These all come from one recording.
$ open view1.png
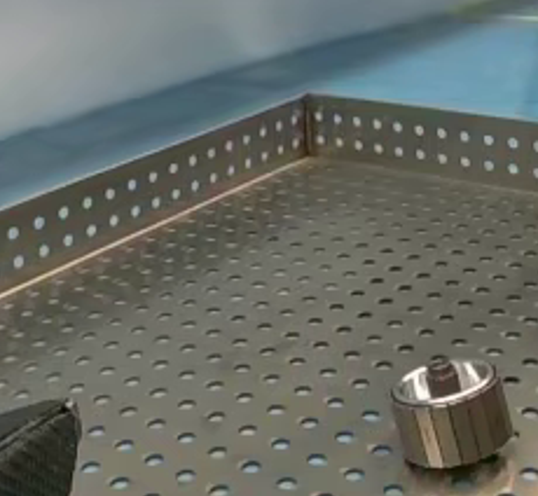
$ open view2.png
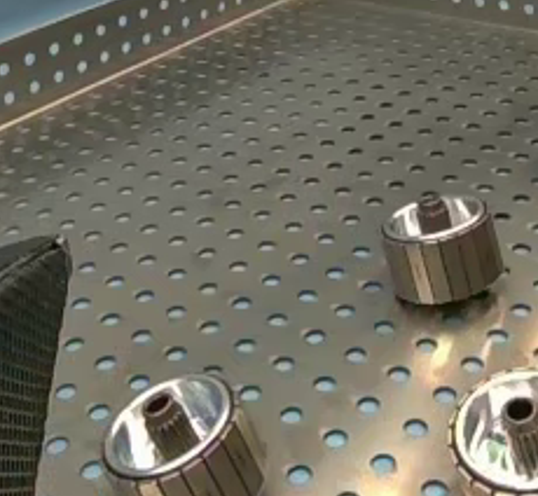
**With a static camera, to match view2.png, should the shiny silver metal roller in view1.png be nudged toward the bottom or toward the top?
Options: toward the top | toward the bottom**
toward the top

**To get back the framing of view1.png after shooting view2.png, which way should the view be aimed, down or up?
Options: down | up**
up

